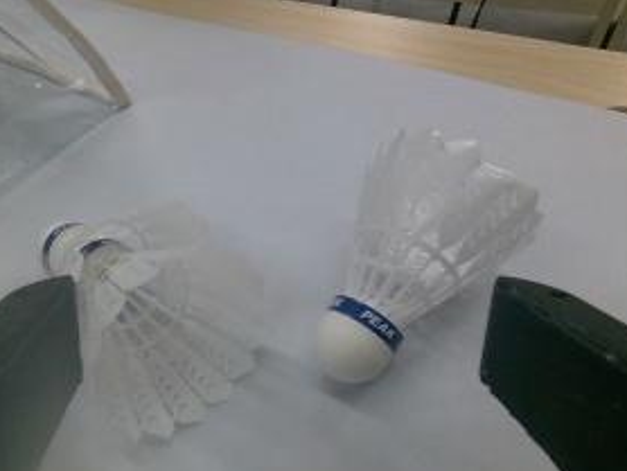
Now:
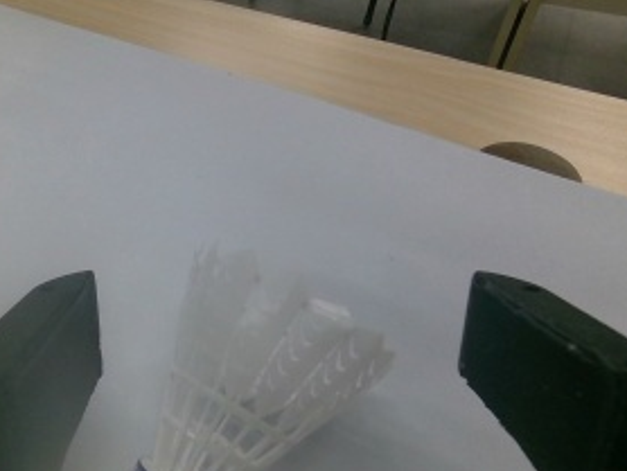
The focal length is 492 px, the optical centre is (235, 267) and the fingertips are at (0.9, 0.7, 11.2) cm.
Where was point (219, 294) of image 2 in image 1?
[407, 162]
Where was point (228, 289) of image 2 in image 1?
[416, 156]
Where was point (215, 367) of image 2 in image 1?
[403, 215]
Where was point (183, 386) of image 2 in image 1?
[376, 234]
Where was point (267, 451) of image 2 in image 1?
[443, 284]
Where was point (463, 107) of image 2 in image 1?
[570, 80]
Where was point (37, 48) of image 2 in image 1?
[188, 41]
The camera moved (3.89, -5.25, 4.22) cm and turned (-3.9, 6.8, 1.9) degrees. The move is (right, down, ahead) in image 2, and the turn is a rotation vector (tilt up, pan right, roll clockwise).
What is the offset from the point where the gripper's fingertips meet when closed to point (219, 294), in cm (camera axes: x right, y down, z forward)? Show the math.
Match in image 1: (407, 162)
Lens distortion: small
Without the rotation = (407, 162) rotated by (3.9, -6.8, -1.9) degrees = (342, 126)
Parallax in y = 126 - 294 = -168 px
Pixels from centre = 126 - 267 = -141 px
Depth = (focal length * move down - pixels from centre * move ahead) / parallax = (492 * (-5.25) - (-141) * 4.22) / (-168) = (-2583 - (-595.02)) / (-168) = -1987.98 / (-168) = 11.8 cm
Right of the camera = (x - centre x) * depth / focal length = (219 - 235) * 11.8 / 492 = -0.4 cm
Down from the camera = (y - centre y) * depth / focal length = (294 - 267) * 11.8 / 492 = 0.6 cm
Offset = (right, down, depth) - fingertips = (-0.4, 0.6, 11.8) - (0.9, 0.7, 11.2) = (-1.3, -0.1, 0.6) cm
Would closing now pinch that exact spot? maybe
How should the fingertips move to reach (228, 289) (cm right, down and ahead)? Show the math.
Match in image 1: (416, 156)
Lens distortion: small
Without the rotation = (416, 156) rotated by (3.9, -6.8, -1.9) degrees = (351, 120)
Parallax in y = 120 - 289 = -169 px
Pixels from centre = 120 - 267 = -147 px
Depth = (focal length * move down - pixels from centre * move ahead) / parallax = (492 * (-5.25) - (-147) * 4.22) / (-169) = (-2583 - (-620.34)) / (-169) = -1962.66 / (-169) = 11.6 cm
Right of the camera = (x - centre x) * depth / focal length = (228 - 235) * 11.6 / 492 = -0.2 cm
Down from the camera = (y - centre y) * depth / focal length = (289 - 267) * 11.6 / 492 = 0.5 cm
Offset = (right, down, depth) - fingertips = (-0.2, 0.5, 11.6) - (0.9, 0.7, 11.2) = (-1.1, -0.2, 0.4) cm
Would closing now pinch that exact spot? yes
